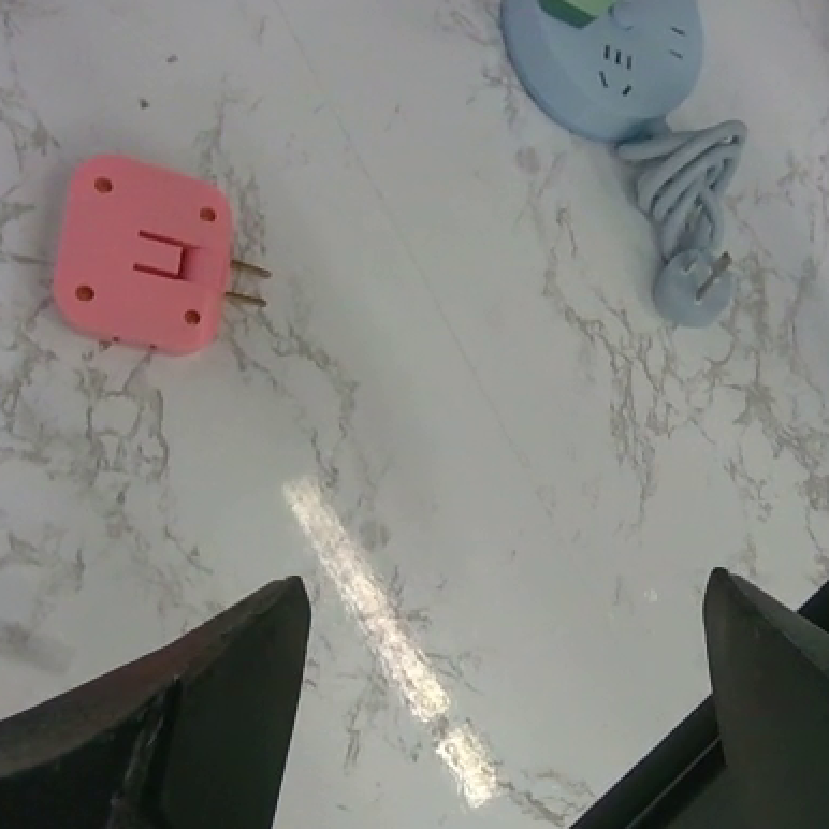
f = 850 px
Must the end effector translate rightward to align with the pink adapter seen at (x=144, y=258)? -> no
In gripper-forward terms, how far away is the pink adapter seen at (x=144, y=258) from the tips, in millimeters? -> Around 176 mm to go.
